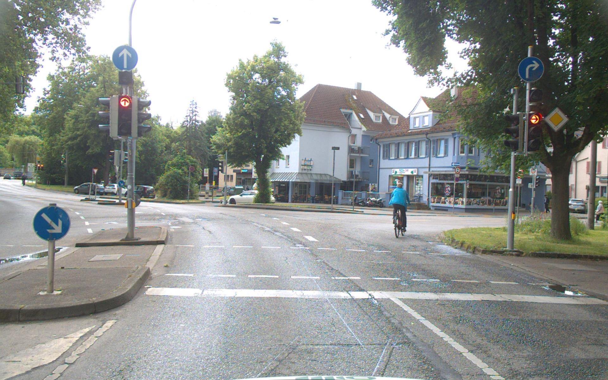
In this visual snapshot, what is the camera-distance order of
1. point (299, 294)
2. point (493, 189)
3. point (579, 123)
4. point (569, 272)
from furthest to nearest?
point (493, 189) > point (579, 123) > point (569, 272) > point (299, 294)

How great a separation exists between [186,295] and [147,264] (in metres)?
2.68

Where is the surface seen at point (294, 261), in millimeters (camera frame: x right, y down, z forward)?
(-303, 1436, 10340)

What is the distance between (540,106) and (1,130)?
146ft

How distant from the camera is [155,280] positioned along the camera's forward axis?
7.88 meters

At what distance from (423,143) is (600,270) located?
137 feet

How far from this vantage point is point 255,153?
40766mm

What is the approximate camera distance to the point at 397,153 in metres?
54.7

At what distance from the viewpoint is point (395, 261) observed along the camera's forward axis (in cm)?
1108

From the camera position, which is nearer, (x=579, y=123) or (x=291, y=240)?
(x=291, y=240)

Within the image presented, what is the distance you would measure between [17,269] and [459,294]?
770cm

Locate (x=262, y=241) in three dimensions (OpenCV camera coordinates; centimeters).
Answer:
(-125, 141, 1392)

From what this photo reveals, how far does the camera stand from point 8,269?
9.31m

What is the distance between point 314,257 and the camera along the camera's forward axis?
11132 mm

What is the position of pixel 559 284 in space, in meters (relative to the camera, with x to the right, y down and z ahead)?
(4.30, 1.60, 8.78)

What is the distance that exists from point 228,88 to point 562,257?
28.6m

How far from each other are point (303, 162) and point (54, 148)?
38459 millimetres

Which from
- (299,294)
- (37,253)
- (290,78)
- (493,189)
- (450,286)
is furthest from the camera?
(493,189)

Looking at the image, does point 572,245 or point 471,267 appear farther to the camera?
point 572,245

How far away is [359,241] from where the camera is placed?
14983 mm

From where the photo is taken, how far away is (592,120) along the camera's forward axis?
49.6 feet

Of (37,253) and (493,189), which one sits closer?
(37,253)

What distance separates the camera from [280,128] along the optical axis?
37.1 meters
